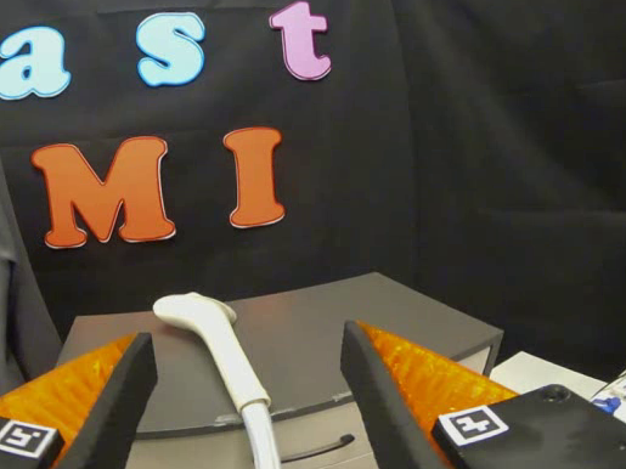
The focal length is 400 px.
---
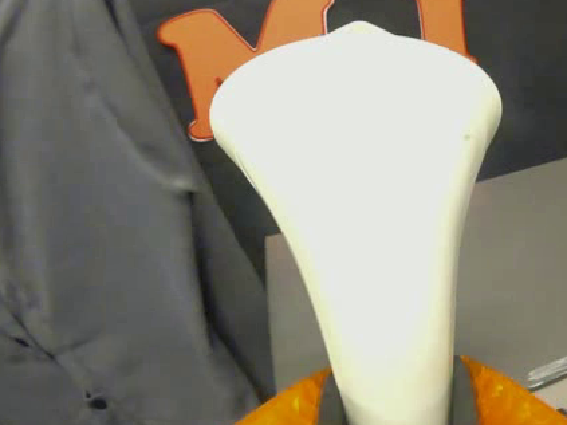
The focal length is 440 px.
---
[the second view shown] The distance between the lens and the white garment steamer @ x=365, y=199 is 12.0 centimetres.
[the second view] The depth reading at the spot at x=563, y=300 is 34.1 centimetres.
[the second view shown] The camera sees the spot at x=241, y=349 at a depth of 43.5 centimetres.
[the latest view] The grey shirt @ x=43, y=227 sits 33.5 centimetres from the camera.
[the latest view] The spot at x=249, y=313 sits 43.9 centimetres from the camera.
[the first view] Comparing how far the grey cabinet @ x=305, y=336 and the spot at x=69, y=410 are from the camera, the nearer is the spot at x=69, y=410.
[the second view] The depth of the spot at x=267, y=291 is 48.3 centimetres.
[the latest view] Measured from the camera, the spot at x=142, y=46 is 33.3 centimetres away.
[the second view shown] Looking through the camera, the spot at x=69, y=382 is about 40.1 centimetres away.
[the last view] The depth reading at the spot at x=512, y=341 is 32.3 centimetres.
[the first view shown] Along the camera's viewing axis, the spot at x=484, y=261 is 125.1 centimetres out.
